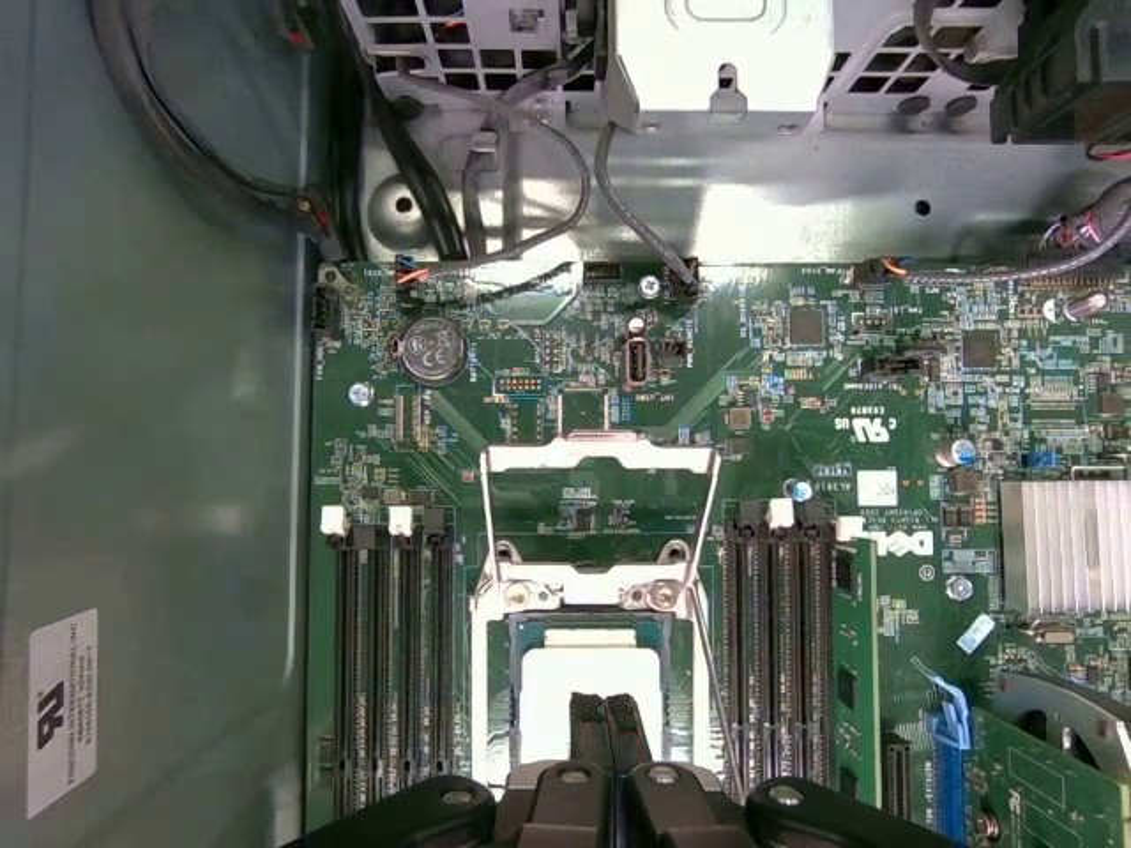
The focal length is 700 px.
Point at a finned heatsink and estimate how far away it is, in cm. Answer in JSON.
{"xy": [1068, 550], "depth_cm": 21.7}
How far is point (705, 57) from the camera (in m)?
0.152
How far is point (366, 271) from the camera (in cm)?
23.1
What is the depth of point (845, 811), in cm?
9.5
